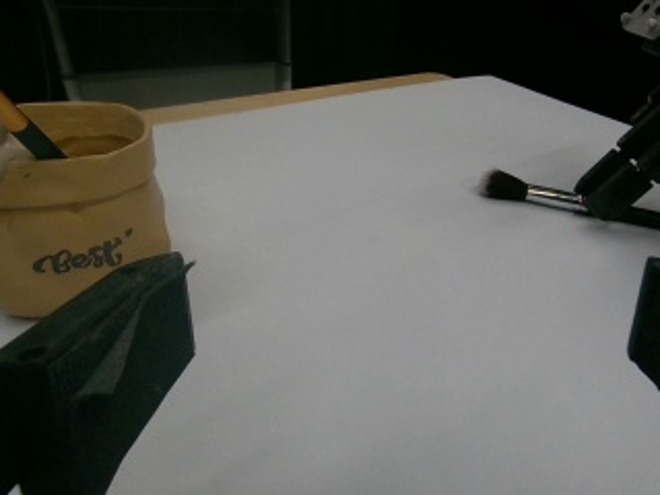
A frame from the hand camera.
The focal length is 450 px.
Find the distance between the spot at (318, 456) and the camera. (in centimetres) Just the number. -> 16.6
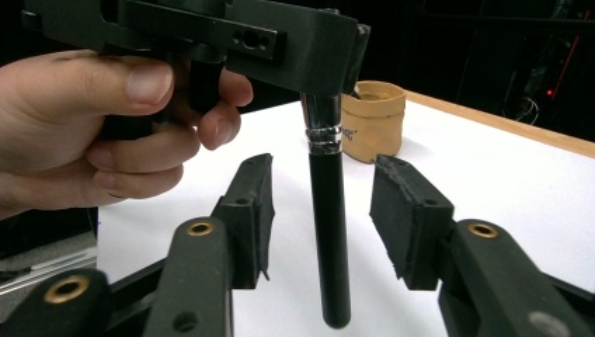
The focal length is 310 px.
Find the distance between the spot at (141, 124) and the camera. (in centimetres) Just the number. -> 15.2
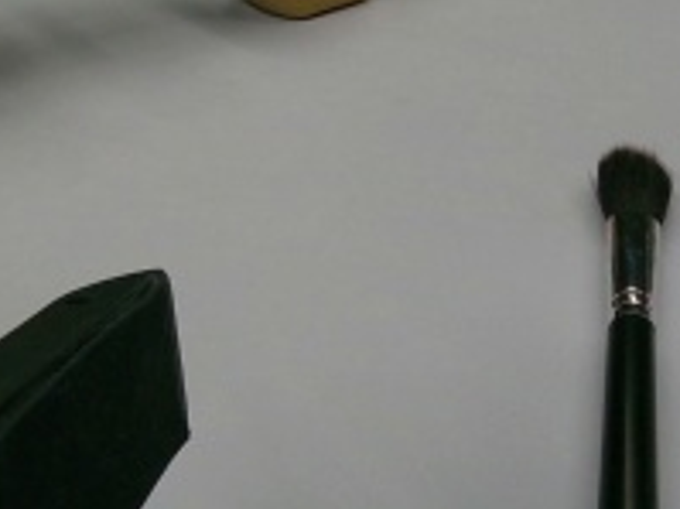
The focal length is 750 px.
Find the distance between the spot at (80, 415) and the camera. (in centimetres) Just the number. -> 7.5
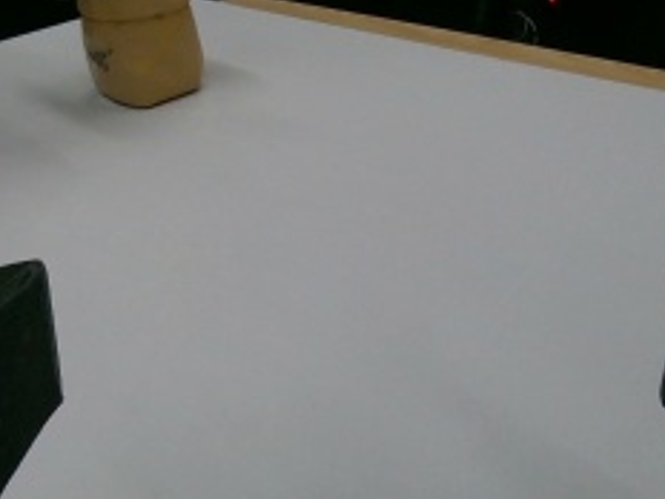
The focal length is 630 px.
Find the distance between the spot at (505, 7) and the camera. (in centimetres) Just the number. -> 187.5
